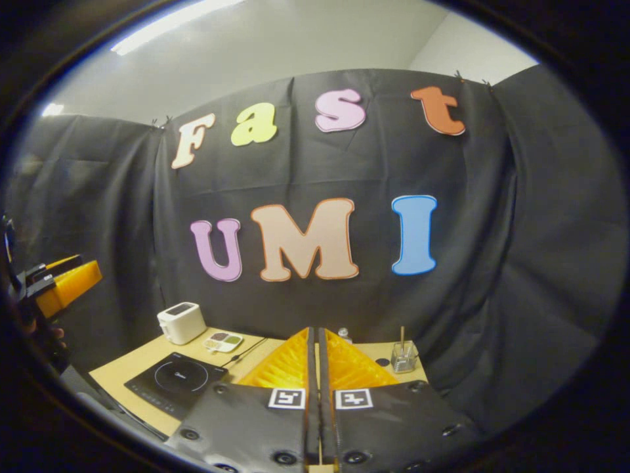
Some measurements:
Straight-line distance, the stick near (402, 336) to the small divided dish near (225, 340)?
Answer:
roughly 73.9 cm
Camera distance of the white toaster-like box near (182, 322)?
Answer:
roughly 71.7 cm
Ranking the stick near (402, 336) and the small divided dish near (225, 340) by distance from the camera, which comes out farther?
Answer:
the small divided dish
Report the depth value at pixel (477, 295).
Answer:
roughly 65.1 cm
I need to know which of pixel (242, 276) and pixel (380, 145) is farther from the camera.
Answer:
pixel (242, 276)
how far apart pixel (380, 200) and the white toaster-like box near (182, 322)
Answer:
roughly 99.2 cm
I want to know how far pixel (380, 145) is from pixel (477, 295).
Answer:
roughly 78.6 cm
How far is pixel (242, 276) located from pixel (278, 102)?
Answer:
roughly 87.4 cm
